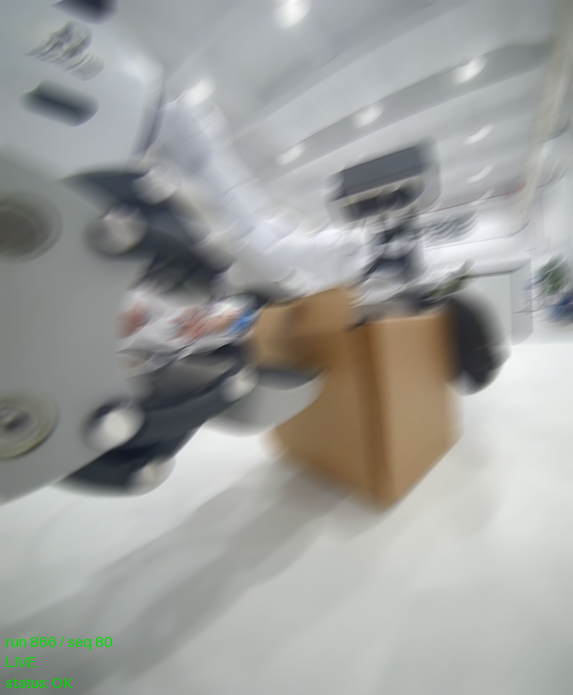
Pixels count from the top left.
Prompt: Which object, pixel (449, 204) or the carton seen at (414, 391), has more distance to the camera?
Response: Pixel (449, 204)

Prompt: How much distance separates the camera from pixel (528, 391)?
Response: Approximately 0.22 meters

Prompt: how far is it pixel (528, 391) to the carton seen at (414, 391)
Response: Approximately 0.17 meters

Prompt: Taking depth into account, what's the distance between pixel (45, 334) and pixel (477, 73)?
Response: Approximately 5.59 meters

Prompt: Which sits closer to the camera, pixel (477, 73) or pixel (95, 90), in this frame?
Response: Pixel (95, 90)

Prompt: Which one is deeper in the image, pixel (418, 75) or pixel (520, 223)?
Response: Pixel (520, 223)

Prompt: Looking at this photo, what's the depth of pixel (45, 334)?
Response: Approximately 0.04 meters

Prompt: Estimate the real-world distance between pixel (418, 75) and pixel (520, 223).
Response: Approximately 3.52 meters

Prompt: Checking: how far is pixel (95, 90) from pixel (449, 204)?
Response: Approximately 7.10 meters

